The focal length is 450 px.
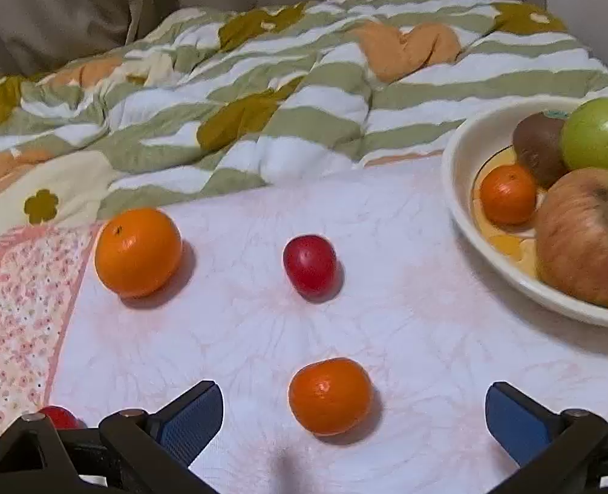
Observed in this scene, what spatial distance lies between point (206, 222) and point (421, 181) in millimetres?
151

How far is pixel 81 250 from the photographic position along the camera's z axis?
12.76 inches

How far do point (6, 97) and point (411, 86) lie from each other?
904 mm

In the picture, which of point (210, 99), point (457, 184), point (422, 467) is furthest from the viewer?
point (210, 99)

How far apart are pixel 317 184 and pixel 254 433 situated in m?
0.179

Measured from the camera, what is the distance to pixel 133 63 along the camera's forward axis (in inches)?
38.64

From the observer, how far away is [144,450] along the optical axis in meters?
0.077

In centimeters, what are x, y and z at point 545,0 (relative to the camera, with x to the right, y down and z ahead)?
(68.6, -75.4, 105.3)

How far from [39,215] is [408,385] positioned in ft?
2.291

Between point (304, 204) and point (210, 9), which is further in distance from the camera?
point (210, 9)

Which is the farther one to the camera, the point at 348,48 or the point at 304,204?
the point at 348,48

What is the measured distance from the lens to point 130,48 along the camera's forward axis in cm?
109.7

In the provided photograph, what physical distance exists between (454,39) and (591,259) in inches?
30.30

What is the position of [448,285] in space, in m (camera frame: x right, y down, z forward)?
(0.079, 0.020, 0.240)

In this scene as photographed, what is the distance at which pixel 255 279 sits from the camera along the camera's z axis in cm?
26.9

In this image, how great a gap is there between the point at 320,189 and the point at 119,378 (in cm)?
18.1

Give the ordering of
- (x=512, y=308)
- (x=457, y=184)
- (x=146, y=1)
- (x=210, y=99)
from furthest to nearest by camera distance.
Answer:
1. (x=146, y=1)
2. (x=210, y=99)
3. (x=457, y=184)
4. (x=512, y=308)

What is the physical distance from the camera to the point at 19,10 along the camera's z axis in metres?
1.020

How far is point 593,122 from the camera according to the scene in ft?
0.673

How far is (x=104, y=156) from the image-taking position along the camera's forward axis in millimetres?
713

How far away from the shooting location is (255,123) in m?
0.683

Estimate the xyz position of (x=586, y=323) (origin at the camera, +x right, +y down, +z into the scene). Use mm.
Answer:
(135, 35, 184)
